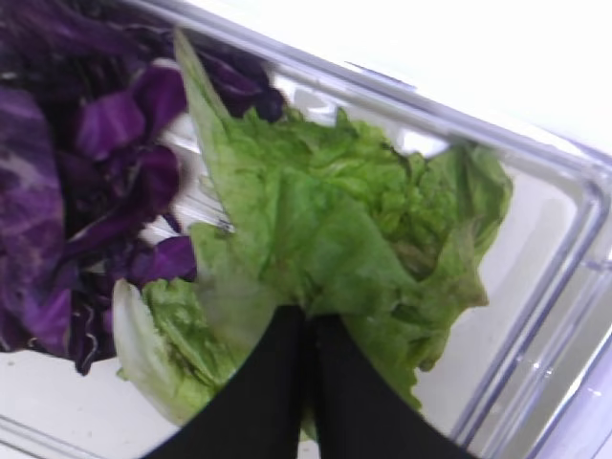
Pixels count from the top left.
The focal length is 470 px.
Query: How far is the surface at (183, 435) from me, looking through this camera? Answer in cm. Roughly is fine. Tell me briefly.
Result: 7 centimetres or so.
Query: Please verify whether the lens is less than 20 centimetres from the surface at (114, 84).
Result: Yes.
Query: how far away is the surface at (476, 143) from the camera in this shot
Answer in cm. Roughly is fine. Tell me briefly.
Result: It's roughly 14 centimetres from the lens.
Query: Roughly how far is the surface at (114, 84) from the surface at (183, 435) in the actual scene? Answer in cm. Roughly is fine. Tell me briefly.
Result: roughly 11 centimetres
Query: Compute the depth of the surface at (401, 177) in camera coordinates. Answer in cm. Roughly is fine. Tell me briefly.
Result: Maybe 14 centimetres.
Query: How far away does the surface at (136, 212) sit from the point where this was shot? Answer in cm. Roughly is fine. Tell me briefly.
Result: Somewhere near 16 centimetres.
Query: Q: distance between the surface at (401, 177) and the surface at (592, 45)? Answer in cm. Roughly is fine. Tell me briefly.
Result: It comes to 7 centimetres.
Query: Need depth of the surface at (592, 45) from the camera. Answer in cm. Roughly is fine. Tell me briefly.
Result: Looks like 14 centimetres.
